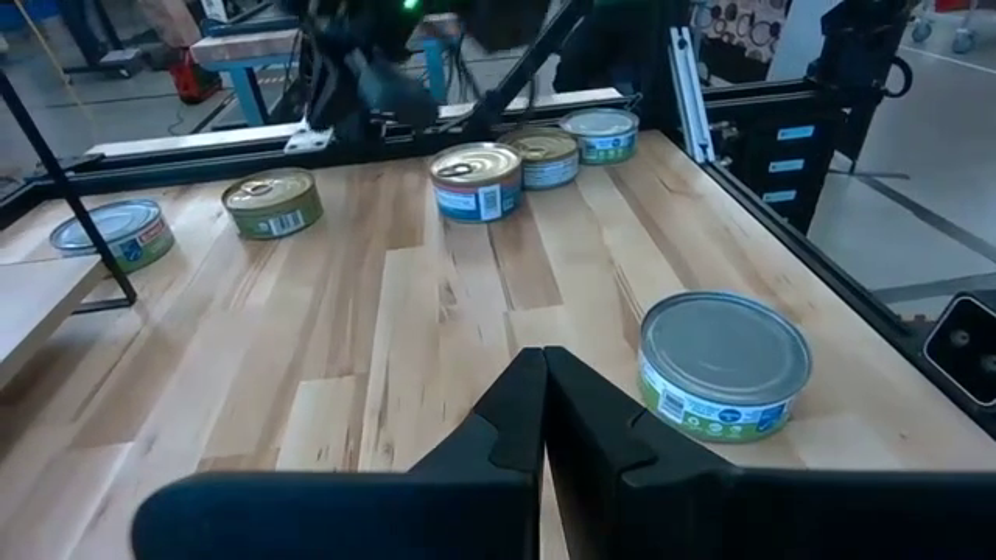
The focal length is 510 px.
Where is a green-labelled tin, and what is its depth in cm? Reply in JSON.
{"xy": [271, 201], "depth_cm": 45.1}
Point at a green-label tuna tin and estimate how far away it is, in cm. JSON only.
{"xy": [724, 352], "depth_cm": 25.9}
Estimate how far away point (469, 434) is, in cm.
6.6
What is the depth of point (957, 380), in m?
0.26
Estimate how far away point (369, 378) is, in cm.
30.8
